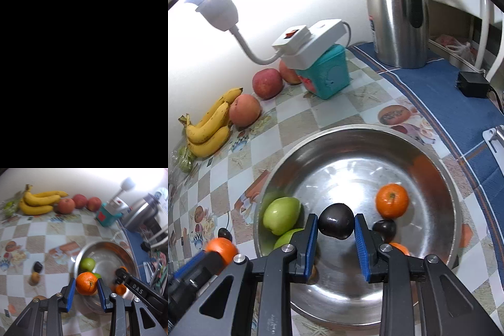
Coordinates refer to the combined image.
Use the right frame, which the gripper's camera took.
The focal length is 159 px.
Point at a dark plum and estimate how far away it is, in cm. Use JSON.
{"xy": [336, 221], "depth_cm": 11.7}
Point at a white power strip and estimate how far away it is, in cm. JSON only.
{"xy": [312, 46], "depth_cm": 16.1}
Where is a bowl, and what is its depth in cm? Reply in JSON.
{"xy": [448, 181], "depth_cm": 13.4}
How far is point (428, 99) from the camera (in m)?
0.212
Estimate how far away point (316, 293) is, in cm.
15.3
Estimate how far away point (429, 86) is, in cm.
22.1
